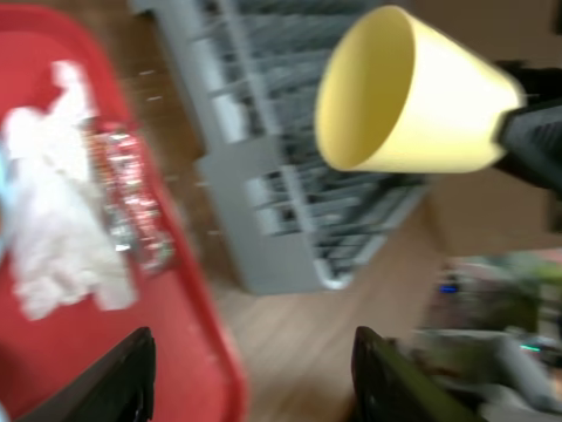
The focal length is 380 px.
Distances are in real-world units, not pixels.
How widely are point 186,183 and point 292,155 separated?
0.561ft

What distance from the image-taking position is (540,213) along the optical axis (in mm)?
782

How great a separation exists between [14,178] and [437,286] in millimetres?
822

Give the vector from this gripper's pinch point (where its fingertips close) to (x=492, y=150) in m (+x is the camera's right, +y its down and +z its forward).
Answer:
(0.112, -0.064, 0.100)

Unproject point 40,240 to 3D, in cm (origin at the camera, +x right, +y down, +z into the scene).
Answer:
(-16.4, 2.0, 24.8)

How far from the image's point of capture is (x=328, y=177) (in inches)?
21.22

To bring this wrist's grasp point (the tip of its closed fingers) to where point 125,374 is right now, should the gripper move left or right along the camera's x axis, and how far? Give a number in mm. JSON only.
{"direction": "left", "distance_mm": 23}

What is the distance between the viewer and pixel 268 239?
14.84 inches

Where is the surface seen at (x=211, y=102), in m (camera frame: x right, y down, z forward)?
(-0.066, -0.101, 0.353)

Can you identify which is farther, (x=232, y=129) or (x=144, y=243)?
(x=232, y=129)

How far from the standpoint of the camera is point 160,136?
0.36 metres

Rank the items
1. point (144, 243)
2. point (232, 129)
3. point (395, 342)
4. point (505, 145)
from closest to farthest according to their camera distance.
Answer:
point (505, 145) < point (144, 243) < point (232, 129) < point (395, 342)

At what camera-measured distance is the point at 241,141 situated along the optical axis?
351mm

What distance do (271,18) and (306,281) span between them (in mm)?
342

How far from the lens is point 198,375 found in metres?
0.35

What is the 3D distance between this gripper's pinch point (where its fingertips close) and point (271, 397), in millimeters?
370

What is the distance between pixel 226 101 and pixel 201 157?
0.07 metres

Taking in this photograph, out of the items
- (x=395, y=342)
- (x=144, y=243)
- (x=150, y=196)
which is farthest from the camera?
(x=395, y=342)

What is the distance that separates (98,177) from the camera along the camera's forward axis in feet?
0.89

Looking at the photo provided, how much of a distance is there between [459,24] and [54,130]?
780 mm

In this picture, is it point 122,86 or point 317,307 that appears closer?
point 122,86

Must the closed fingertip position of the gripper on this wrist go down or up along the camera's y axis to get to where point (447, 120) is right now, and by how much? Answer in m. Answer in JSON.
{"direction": "up", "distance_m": 0.073}

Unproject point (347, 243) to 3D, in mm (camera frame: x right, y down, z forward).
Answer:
(77, 38, 455)

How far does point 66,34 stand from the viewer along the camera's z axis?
0.29 meters

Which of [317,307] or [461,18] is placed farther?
[461,18]

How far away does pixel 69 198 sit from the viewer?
0.825 ft

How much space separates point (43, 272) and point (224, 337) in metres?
0.18
